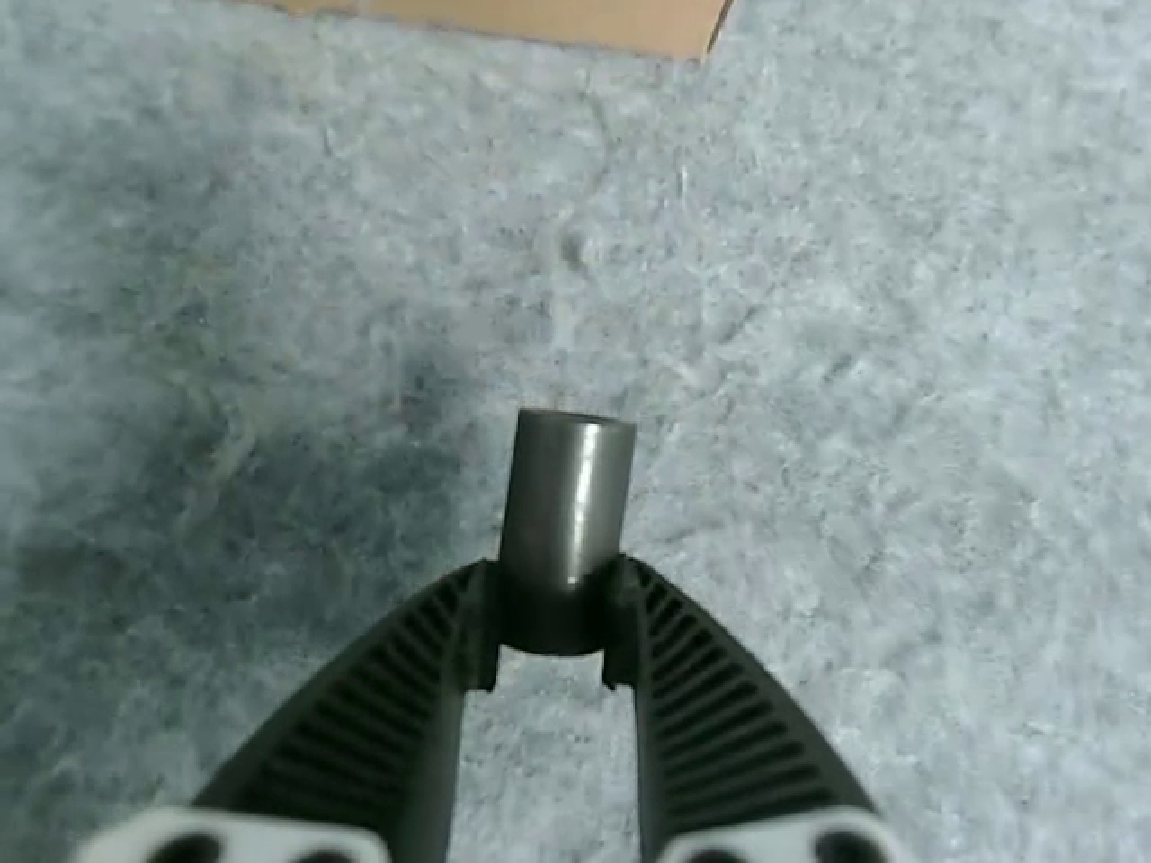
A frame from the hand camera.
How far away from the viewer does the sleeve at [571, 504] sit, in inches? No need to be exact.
From where the picture was taken, the sleeve at [571, 504] is about 5 inches away.
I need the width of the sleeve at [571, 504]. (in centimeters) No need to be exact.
From the image, the width of the sleeve at [571, 504] is estimated at 2 centimeters.
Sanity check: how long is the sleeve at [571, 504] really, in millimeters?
At its longest, the sleeve at [571, 504] measures roughly 37 millimeters.
